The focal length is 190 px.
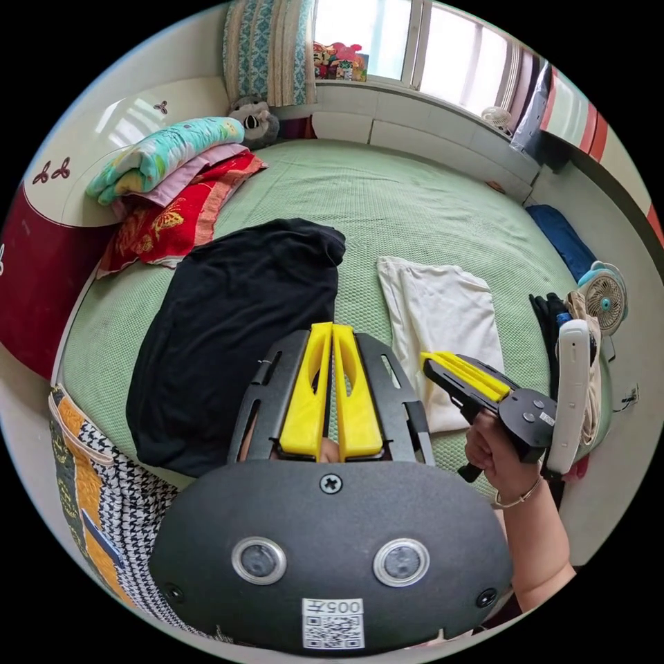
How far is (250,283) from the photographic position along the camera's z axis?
10.60 inches

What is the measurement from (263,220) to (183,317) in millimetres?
349

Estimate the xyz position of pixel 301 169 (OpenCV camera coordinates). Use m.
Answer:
(-0.133, -0.687, 0.615)

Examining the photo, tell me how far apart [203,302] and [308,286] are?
16.2 centimetres

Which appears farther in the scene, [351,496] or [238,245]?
[238,245]

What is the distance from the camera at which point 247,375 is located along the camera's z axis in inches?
9.15

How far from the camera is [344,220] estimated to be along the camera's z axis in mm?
433

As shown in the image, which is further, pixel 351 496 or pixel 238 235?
pixel 238 235

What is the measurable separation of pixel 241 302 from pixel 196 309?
0.072 metres

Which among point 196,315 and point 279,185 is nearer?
point 196,315

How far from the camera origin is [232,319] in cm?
25.1

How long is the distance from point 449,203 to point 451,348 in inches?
26.29

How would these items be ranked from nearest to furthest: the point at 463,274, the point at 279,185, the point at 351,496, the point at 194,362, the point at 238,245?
the point at 351,496 → the point at 194,362 → the point at 238,245 → the point at 463,274 → the point at 279,185

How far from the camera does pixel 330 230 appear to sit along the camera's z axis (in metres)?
0.308

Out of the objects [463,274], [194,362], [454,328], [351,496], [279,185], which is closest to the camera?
[351,496]

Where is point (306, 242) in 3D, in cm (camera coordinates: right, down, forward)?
(-4.5, -14.9, 28.5)

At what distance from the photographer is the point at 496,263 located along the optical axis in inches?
16.76

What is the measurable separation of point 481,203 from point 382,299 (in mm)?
951

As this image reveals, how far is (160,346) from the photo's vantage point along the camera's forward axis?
0.206 m

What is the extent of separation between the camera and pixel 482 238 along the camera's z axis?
0.481m

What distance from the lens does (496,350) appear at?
0.313 m

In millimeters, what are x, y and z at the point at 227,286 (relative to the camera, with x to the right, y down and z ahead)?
(-163, -78, 265)

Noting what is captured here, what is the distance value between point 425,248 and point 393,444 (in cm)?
47.4
